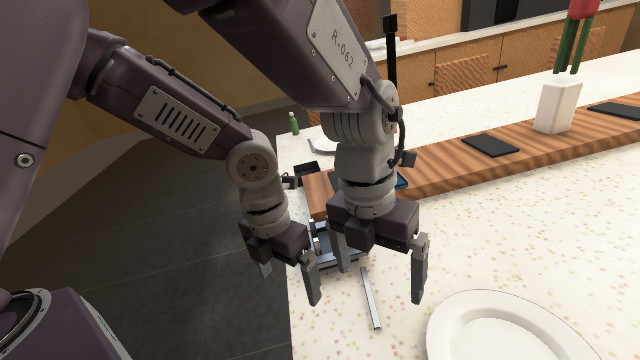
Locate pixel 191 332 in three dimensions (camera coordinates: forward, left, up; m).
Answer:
(1.487, 0.735, -0.872)

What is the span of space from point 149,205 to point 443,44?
3.76 m

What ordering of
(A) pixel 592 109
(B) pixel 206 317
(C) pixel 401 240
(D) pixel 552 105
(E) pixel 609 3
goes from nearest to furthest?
(C) pixel 401 240 < (D) pixel 552 105 < (A) pixel 592 109 < (B) pixel 206 317 < (E) pixel 609 3

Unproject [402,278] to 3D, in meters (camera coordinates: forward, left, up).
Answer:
(0.623, -0.198, -0.236)

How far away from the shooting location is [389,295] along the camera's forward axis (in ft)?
1.94

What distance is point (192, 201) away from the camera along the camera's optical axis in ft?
9.19

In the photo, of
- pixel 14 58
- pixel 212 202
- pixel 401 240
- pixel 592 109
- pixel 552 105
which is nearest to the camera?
pixel 14 58

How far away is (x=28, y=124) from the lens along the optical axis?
66 mm

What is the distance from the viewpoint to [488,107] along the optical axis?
1426 millimetres

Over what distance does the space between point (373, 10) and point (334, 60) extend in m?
7.04

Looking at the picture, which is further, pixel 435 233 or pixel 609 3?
pixel 609 3

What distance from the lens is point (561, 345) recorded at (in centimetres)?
43.9

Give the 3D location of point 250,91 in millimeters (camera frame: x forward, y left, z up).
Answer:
(6337, 1694, 2158)

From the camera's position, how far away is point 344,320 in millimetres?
562

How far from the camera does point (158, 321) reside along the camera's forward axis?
5.218 ft

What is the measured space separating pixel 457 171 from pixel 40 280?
3.15 meters

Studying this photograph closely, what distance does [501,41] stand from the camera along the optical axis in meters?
3.10

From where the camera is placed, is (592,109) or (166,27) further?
(166,27)

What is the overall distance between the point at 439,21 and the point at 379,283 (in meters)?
3.58

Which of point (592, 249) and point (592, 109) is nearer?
point (592, 249)

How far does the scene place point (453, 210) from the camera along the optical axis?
0.79 metres

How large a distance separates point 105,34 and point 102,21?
719.9 centimetres

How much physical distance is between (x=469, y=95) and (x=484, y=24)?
7.300ft
